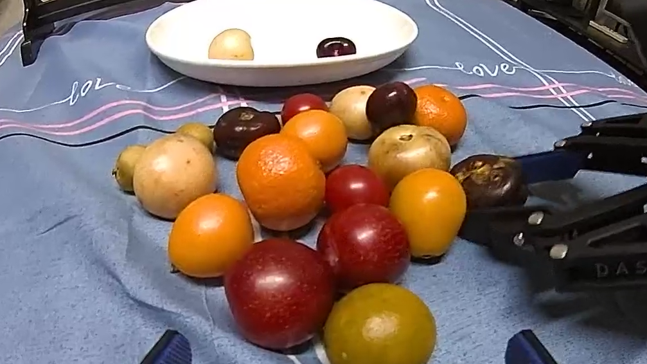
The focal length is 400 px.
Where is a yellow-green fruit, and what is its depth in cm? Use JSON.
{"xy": [380, 335], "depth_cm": 12.4}
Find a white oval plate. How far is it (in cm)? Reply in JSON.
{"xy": [282, 69], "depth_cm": 25.2}
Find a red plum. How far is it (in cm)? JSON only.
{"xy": [279, 293], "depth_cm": 13.1}
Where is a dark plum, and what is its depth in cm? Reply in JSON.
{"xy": [336, 46], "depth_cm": 29.3}
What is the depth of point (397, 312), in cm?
12.8
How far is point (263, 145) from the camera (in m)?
0.176
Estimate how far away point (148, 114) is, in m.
0.252
